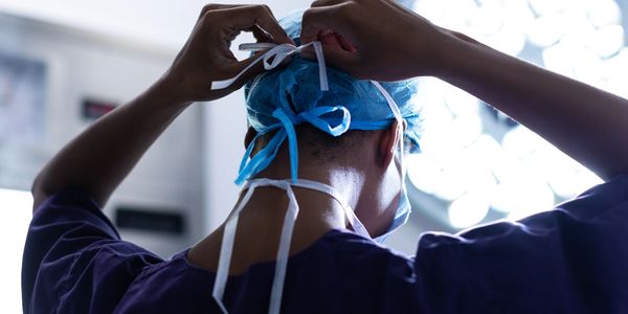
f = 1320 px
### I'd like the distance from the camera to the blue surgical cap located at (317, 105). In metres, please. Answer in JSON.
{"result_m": 1.43}

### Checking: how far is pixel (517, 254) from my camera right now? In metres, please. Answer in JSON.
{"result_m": 1.26}

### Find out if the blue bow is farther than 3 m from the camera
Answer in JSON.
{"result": false}

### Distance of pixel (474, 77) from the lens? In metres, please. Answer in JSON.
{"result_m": 1.30}

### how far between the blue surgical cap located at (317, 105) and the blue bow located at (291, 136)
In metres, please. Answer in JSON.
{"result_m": 0.07}

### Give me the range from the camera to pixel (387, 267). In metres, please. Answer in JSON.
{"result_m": 1.28}

